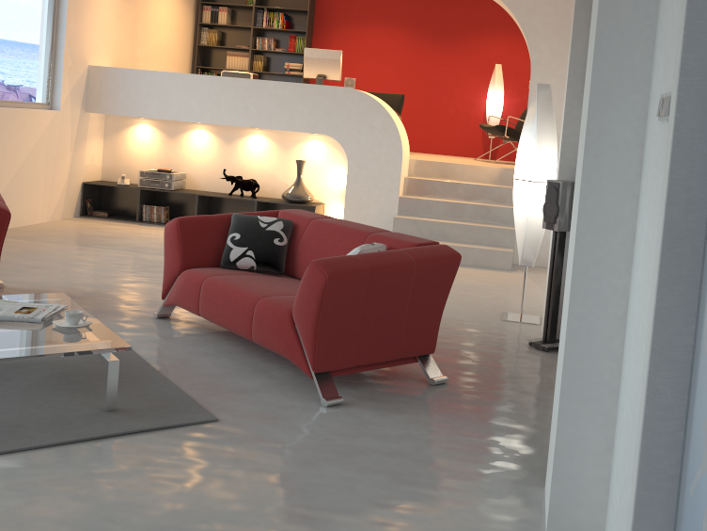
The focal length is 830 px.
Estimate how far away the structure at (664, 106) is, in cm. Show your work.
Opposite edges: (666, 92), (661, 120)
Real size ≈ 8.2 cm
Apparent size = √((666 − 661)² + (120 − 92)²) = 28 px
Depth = focal length × real size ÷ apparent size = 830 × 8.2 ÷ 28 = 243.1 cm
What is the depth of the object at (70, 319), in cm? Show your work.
Opposite edges: (53, 323), (92, 321)
Real size ≈ 18.4 cm
Apparent size = √((92 − 53)² + (323 − 321)²) = 39 px
Depth = focal length × real size ÷ apparent size = 830 × 18.4 ÷ 39 = 391.6 cm
